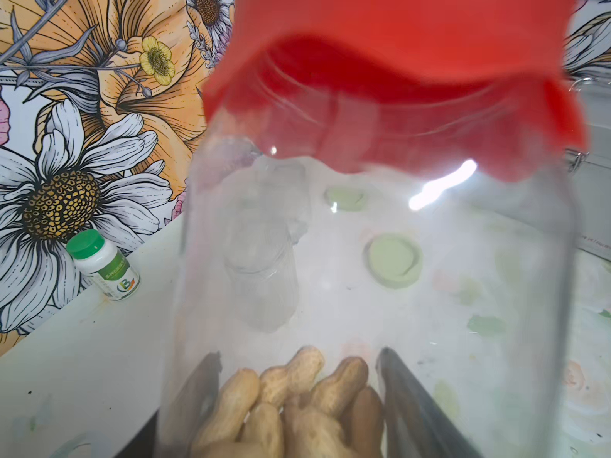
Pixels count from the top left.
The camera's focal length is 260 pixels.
Input: Work out how far the surface at x=128, y=115 is from the camera's viewpoint. Measure in millimetres. Just the number.
Output: 405
Input: What's the range from the camera to the surface at x=579, y=332 (millimetres)? Just the number.
Output: 324
Input: the depth at the surface at x=600, y=41 (millimetres)? Just the number.
Output: 409
Input: Which has the lower depth value, the surface at x=140, y=107 or the surface at x=26, y=206?
Output: surface at x=26, y=206
Input: How far into the scene is the surface at x=588, y=308, counting from the camera (millimetres)? Just the number.
Output: 341
Input: How far is the surface at x=99, y=56 from where the picture was taken (millimetres)? Just the number.
Output: 352
